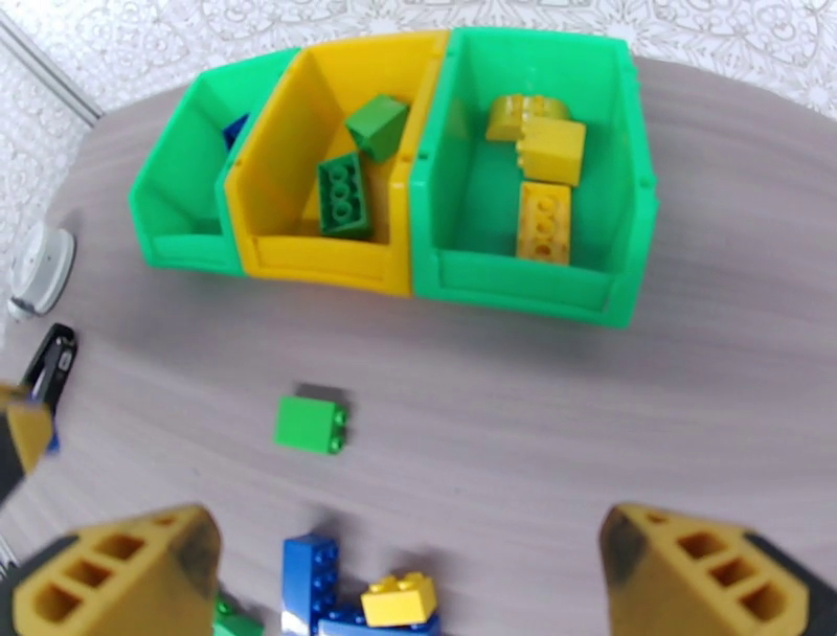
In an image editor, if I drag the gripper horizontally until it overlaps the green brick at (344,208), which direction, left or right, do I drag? Left
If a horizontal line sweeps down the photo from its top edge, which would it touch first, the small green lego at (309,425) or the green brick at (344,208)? The green brick
